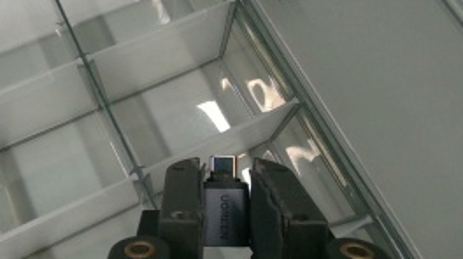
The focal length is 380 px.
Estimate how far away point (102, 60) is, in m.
0.142
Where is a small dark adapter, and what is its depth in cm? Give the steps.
Location: (225, 189)
Opposite edges: (226, 156), (226, 245)
Span in the image = 245 - 156 = 89 px
True span: about 2.2 cm
Distance from the camera = focal length * true span / span in the image = 380 * 2.2 / 89 = 9.4 cm
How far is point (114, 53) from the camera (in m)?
0.142
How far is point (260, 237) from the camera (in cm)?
8.6
